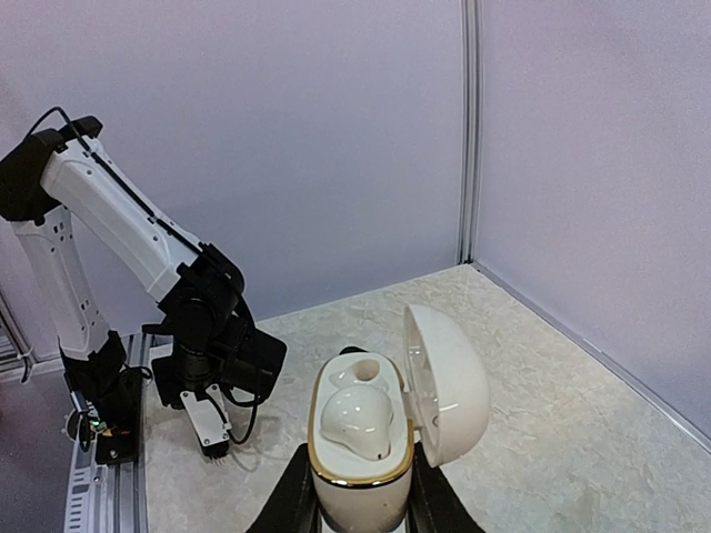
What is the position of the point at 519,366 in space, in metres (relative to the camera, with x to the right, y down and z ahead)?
(0.256, 0.161, 0.548)

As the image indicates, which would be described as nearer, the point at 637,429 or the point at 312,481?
the point at 312,481

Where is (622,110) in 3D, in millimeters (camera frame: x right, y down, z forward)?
(389, -227, 429)

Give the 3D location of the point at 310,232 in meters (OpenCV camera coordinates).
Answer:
(-0.090, -0.063, 0.730)

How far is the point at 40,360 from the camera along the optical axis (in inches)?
22.88

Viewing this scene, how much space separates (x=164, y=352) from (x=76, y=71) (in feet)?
1.691

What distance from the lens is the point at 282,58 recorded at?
568 millimetres

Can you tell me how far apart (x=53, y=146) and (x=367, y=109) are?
533mm

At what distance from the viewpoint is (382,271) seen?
32.90 inches

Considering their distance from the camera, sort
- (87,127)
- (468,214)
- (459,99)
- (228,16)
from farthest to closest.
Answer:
(468,214) > (459,99) > (228,16) > (87,127)

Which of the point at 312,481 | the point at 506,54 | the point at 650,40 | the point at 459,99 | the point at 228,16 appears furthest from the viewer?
the point at 459,99

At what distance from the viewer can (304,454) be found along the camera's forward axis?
0.083 m

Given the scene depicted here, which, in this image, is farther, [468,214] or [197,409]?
[468,214]

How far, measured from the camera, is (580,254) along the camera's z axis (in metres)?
0.580

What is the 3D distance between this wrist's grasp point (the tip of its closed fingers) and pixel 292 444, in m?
0.414

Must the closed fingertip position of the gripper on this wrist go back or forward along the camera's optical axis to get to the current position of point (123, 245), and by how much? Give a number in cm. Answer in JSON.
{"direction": "forward", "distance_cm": 22.7}

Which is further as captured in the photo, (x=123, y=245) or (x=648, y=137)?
(x=648, y=137)

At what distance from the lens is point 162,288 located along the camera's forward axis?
0.331m

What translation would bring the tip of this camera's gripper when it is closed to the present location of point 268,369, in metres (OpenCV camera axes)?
(-0.095, 0.058, 0.292)

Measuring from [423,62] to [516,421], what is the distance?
650 mm

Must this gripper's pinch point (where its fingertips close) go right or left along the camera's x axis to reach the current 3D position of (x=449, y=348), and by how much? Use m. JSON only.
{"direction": "right", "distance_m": 0.019}

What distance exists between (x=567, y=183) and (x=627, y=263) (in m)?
0.172

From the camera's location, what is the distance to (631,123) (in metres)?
0.423

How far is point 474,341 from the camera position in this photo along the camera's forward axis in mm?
615

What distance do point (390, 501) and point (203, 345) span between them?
329mm

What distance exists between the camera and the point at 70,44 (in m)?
0.410

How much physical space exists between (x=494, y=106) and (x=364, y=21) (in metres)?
0.304
